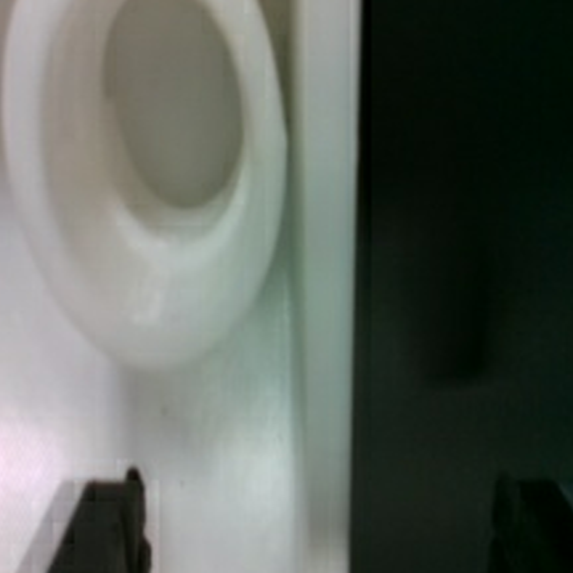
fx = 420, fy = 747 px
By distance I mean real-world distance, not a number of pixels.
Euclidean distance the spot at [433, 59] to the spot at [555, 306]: 4 centimeters
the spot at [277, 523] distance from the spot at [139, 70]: 6 centimeters
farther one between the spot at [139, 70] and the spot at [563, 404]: The spot at [563, 404]
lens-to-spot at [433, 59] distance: 8 centimeters
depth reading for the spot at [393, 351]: 9 centimeters
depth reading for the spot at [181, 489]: 9 centimeters
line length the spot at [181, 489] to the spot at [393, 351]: 5 centimeters
